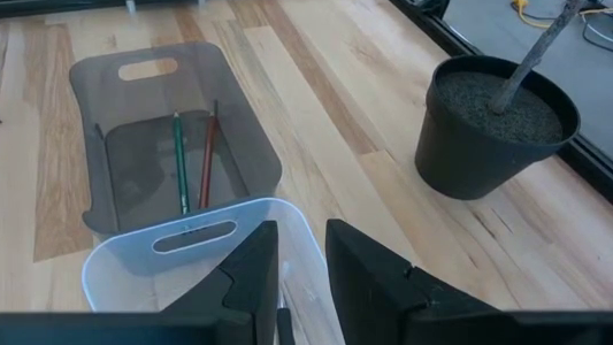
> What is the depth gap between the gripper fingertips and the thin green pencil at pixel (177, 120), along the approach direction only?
0.303 m.
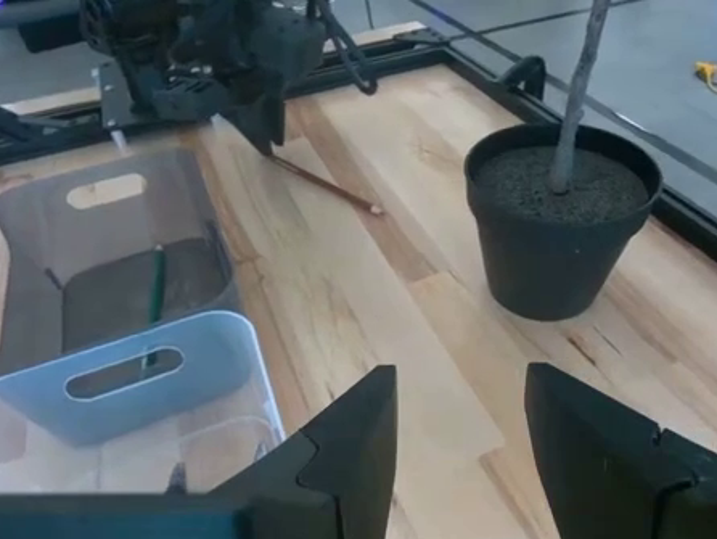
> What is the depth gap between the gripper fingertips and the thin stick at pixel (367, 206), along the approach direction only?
0.377 m.
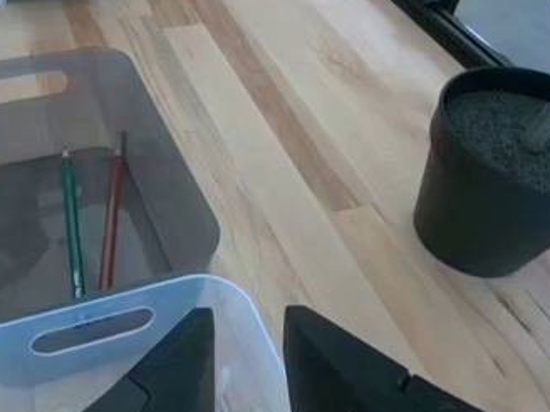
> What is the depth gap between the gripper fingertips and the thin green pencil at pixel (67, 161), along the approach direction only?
0.306 m.
